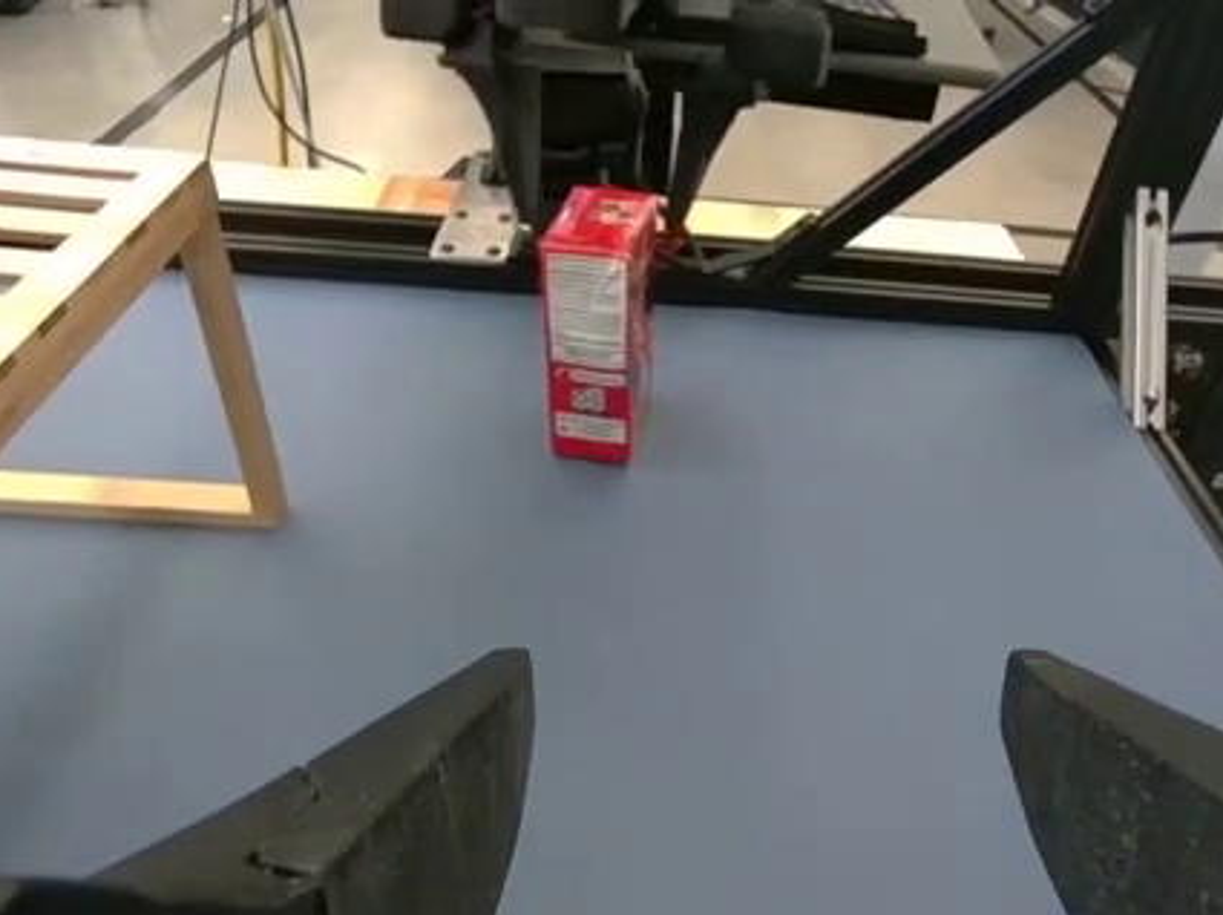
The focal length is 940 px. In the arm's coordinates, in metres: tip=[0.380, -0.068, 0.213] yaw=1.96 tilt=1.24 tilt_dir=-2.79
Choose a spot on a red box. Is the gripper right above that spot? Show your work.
Red box: pixel (599, 243)
Going straight down, the gripper lands: below the image
Offset right in the image ≈ -0.041 m
Offset up in the image ≈ 0.323 m
Image right, in the arm's axes = (cos(yaw), sin(yaw)) = (cos(1.96), sin(1.96)) = (-0.379, 0.925)
Image up, in the arm's axes = (-sin(yaw), cos(yaw)) = (-0.925, -0.379)
Move = offset right × image right + offset up × image up = -0.041 × (-0.379, 0.925) + 0.323 × (-0.925, -0.379) = (-0.283, -0.160) m
Target = tip + move = (0.380, -0.068) + (-0.283, -0.160) = (0.097, -0.228) m
Length of the move = √((-0.283)² + (-0.160)²) = 0.325 m
Lined up (within 0.02 m)? 0.325 ≥ 0.02, so no
